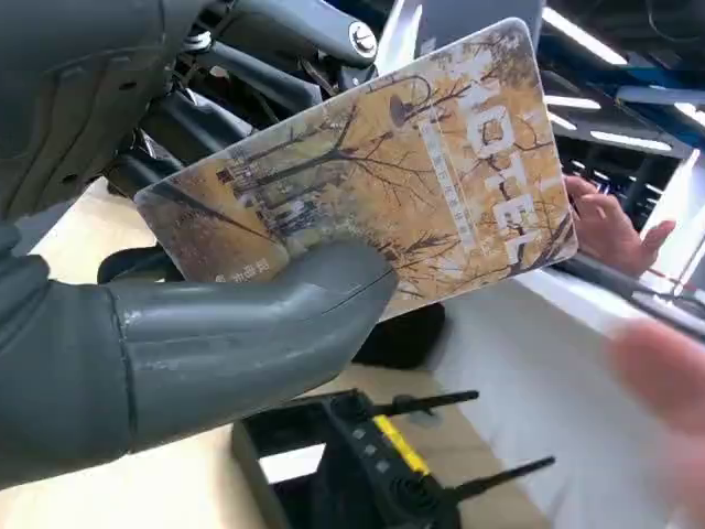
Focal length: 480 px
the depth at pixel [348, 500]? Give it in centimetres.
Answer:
That's 34.5 cm.
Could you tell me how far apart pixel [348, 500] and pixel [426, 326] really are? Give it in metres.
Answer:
roughly 0.351 m
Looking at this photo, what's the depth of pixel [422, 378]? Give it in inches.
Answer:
It's roughly 26.4 in from the lens.
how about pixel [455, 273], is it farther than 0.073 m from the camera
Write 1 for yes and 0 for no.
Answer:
1
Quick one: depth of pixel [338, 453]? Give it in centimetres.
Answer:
Around 38.5 cm.
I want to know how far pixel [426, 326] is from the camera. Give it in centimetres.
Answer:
Around 66.9 cm.
